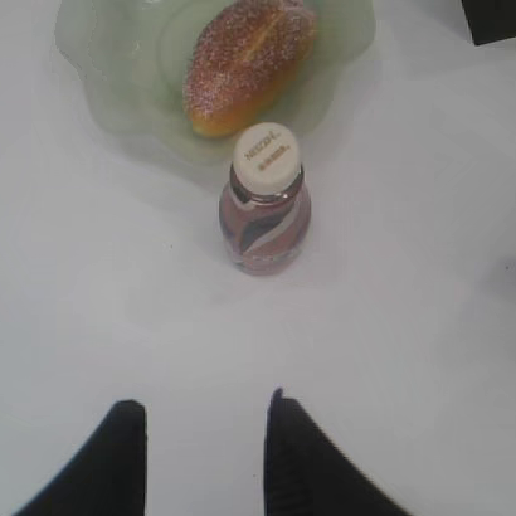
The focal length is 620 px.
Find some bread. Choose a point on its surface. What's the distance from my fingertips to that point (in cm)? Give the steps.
Where the fingertips would meet: at (204, 444), depth ≈ 12.0 cm
Bread: at (252, 49), depth ≈ 40.9 cm
Ahead = object depth - fingertip depth = 40.9 - 12.0 = 28.9 cm
Right of the fingertips ≈ 3.7 cm
Down from the fingertips ≈ -18.4 cm
Total distance = sqrt(ahead^2 + right^2 + down^2) = sqrt(28.9^2 + 3.7^2 + (-18.4)^2) = 34.5 cm
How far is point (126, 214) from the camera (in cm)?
46.4
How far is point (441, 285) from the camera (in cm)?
43.1
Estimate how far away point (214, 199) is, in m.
0.458
